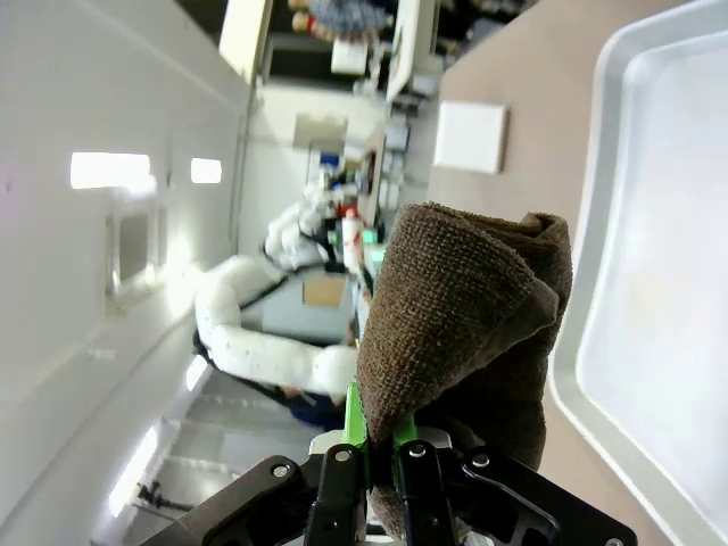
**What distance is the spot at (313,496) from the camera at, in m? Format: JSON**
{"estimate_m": 0.10}

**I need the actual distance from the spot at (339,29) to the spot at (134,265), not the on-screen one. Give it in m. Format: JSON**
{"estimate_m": 2.99}

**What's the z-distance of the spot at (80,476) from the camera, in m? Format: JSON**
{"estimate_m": 2.13}

